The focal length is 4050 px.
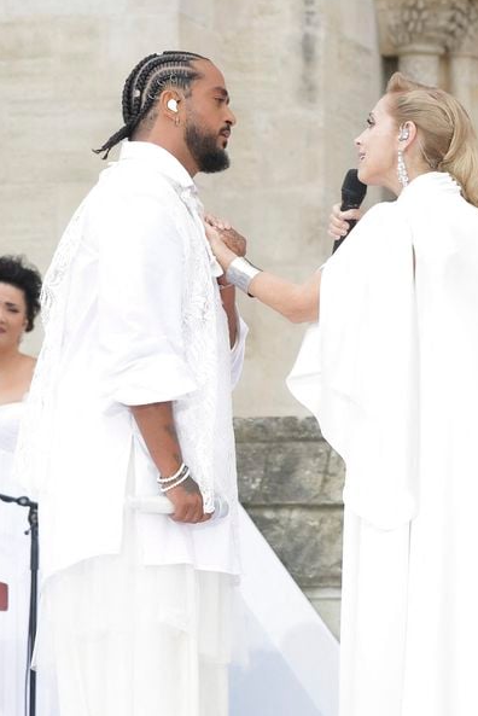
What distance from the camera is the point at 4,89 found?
53.5 feet

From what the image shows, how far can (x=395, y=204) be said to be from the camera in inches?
334

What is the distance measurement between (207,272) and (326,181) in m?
7.95

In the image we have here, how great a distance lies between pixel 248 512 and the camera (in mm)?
13429

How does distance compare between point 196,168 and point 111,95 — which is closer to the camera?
point 196,168

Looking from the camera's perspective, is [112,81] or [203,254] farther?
[112,81]

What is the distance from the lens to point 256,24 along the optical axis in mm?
16877

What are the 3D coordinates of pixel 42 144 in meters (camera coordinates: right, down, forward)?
(-0.79, -0.86, 16.24)

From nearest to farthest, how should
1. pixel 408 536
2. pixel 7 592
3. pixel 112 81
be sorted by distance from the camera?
pixel 408 536 < pixel 7 592 < pixel 112 81

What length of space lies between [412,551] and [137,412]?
663 mm

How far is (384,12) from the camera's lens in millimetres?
17780

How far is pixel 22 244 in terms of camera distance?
16.2 meters

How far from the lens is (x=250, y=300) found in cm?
1661

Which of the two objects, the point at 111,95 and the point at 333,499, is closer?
the point at 333,499

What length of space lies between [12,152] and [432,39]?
8.09 feet

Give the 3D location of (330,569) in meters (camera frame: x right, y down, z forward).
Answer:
(0.29, 0.68, 13.08)

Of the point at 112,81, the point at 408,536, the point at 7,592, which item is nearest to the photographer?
the point at 408,536

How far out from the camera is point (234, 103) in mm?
16877

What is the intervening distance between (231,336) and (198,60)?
2.53ft

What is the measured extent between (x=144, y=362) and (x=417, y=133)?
2.59ft

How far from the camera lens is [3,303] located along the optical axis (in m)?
13.0

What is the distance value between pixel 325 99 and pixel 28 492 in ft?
26.8

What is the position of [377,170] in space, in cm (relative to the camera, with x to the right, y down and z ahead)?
(29, -40, 863)
